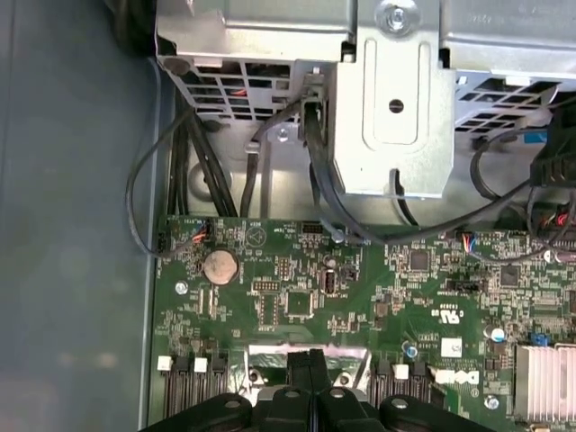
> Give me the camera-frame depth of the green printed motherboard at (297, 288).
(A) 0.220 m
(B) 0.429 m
A
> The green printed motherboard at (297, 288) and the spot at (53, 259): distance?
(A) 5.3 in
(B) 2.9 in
A
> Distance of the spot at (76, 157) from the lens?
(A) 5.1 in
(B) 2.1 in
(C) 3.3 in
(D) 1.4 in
A
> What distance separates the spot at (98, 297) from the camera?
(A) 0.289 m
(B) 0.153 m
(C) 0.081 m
B
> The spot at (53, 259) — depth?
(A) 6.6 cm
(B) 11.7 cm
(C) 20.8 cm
B
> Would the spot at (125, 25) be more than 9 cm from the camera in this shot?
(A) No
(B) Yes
B
